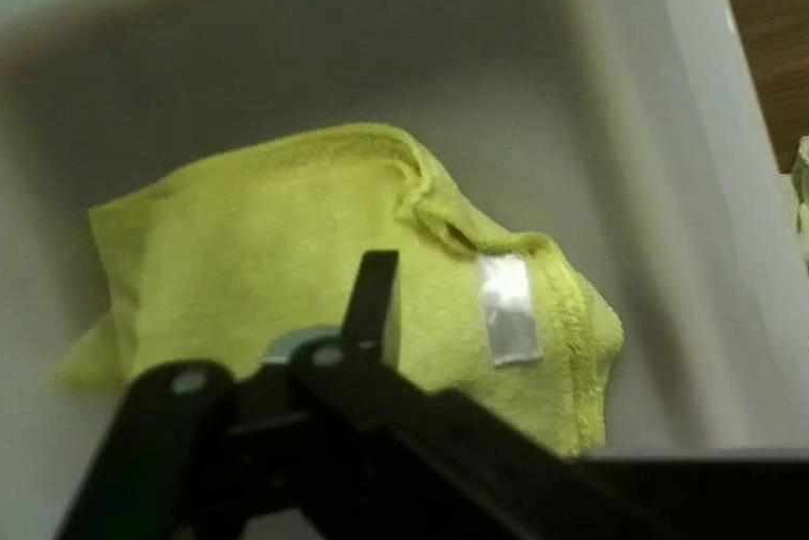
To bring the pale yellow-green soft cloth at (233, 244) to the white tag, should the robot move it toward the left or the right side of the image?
right
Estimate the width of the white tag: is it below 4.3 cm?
yes
